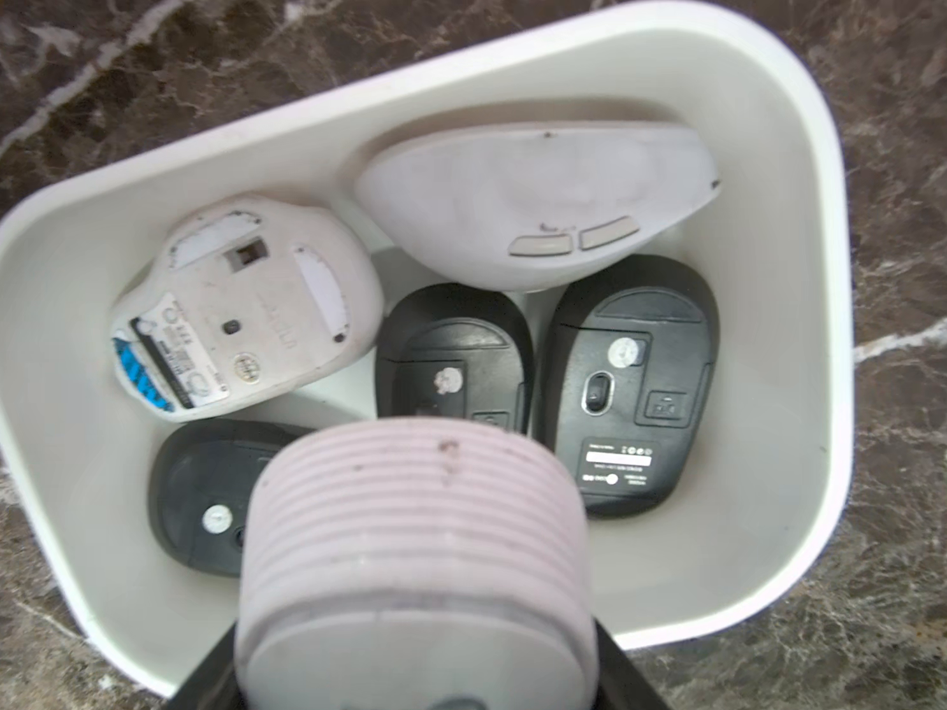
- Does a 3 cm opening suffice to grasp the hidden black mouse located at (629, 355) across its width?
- no
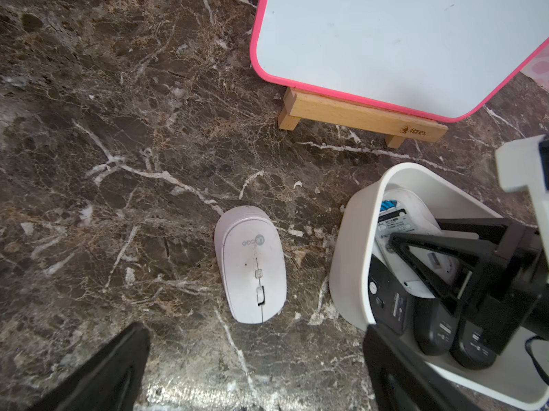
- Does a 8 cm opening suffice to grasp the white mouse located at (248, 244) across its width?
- yes
